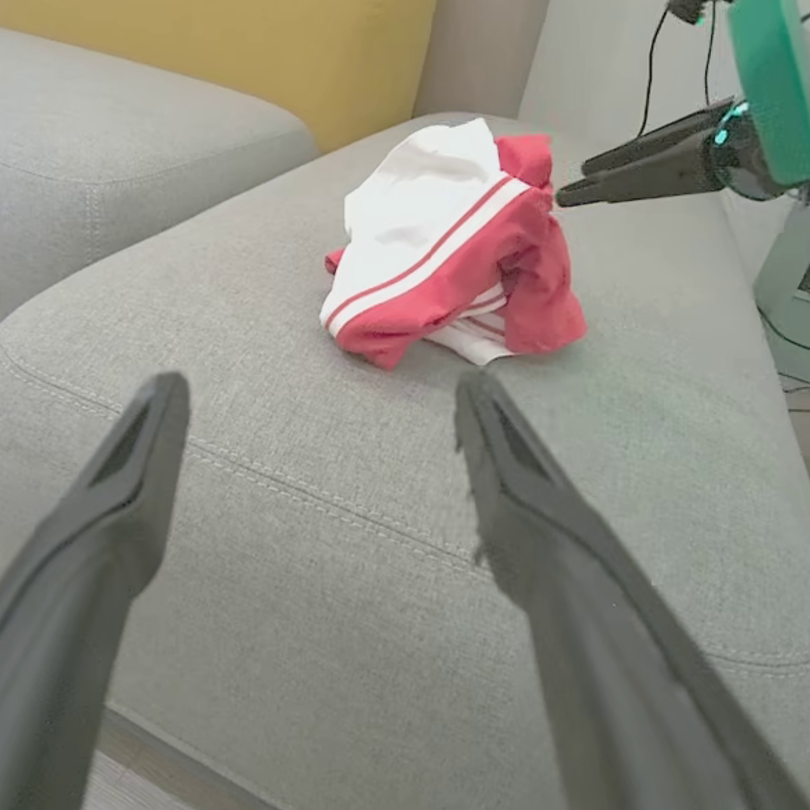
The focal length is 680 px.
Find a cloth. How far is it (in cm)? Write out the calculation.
Position in the image: (449, 267)
Endpoints: (331, 270), (558, 225)
Apparent size = √((558 - 331)² + (270 - 225)²) = 231 px
Physical size ≈ 14.2 cm
Depth = focal length · physical size / apparent size = 680 · 14.2 / 231 = 41.8 cm
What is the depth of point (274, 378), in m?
0.401
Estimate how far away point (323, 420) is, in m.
0.378
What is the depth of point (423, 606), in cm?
32.6
